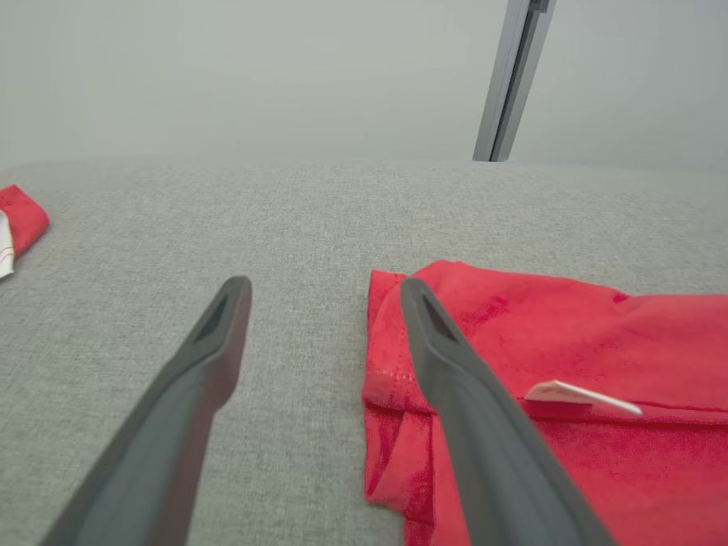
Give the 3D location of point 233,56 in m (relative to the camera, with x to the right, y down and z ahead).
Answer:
(-0.205, -0.342, 0.589)

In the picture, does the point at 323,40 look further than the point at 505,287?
Yes

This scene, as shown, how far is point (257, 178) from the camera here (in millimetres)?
345

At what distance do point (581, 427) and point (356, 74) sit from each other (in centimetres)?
58.9

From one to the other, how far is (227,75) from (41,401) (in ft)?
1.930

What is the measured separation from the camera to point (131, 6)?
545 millimetres

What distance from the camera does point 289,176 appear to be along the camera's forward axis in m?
0.350

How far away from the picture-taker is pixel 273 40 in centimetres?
57.5

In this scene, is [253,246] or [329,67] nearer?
[253,246]

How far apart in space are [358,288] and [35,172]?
14.57 inches

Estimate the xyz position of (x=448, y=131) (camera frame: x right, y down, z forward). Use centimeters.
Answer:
(14.3, -23.9, 66.0)

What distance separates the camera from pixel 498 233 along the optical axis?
0.897 feet

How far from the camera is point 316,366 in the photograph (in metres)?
0.182

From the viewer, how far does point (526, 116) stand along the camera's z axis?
2.133 feet

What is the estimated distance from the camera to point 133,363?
0.587 feet

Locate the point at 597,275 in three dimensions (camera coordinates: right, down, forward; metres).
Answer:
(0.139, 0.001, 0.240)

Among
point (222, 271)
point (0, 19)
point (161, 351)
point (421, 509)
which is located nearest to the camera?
point (421, 509)

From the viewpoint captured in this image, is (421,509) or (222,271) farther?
(222,271)

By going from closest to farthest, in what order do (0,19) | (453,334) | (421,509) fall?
1. (453,334)
2. (421,509)
3. (0,19)

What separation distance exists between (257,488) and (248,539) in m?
0.016

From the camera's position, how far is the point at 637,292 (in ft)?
0.754

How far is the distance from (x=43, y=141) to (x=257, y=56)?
0.464 m

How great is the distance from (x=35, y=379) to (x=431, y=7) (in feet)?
2.061
